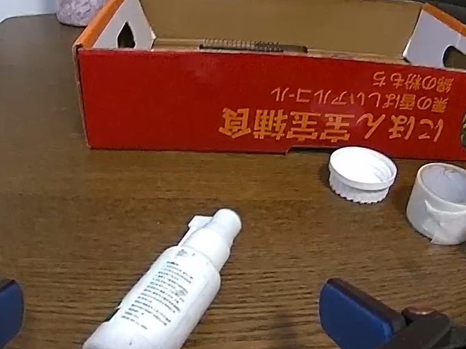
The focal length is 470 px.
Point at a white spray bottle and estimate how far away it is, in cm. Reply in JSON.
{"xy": [131, 347], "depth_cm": 14.3}
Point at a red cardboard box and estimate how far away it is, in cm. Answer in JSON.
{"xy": [374, 80], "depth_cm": 26.1}
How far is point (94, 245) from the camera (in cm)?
22.7
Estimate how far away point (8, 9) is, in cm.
66.3
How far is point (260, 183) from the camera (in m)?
0.271
